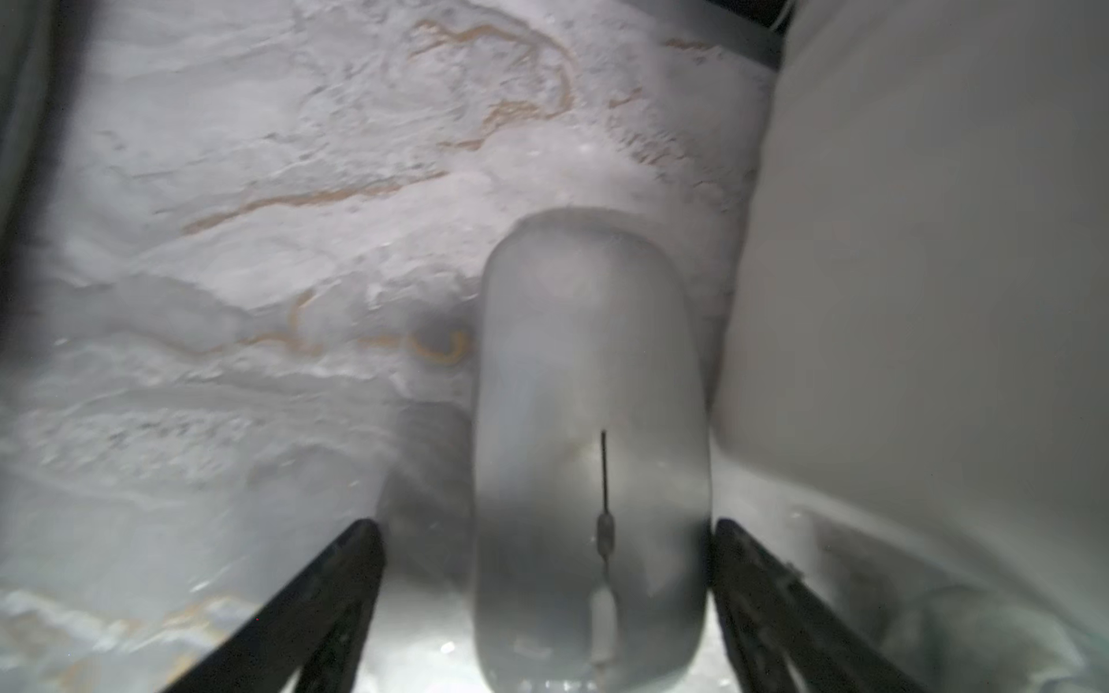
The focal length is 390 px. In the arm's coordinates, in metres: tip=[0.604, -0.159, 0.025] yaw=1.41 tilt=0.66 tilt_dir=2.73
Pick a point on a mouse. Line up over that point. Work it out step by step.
Mouse: pixel (591, 451)
Spot straight below the gripper: (549, 554)
Error right in the picture ≈ 0.007 m
Error up in the picture ≈ 0.024 m
Picture right, in the arm's axes = (cos(yaw), sin(yaw)) = (cos(1.41), sin(1.41)) = (0.160, 0.987)
Picture up, in the arm's axes = (-sin(yaw), cos(yaw)) = (-0.987, 0.160)
Move = error right × picture right + error up × picture up = 0.007 × (0.160, 0.987) + 0.024 × (-0.987, 0.160) = (-0.023, 0.011) m
New position = tip + move = (0.604, -0.159) + (-0.023, 0.011) = (0.581, -0.148) m
Length of the move = √((-0.023)² + 0.011²) = 0.025 m
Lined up already (within 0.02 m)? 0.025 ≥ 0.02, so no
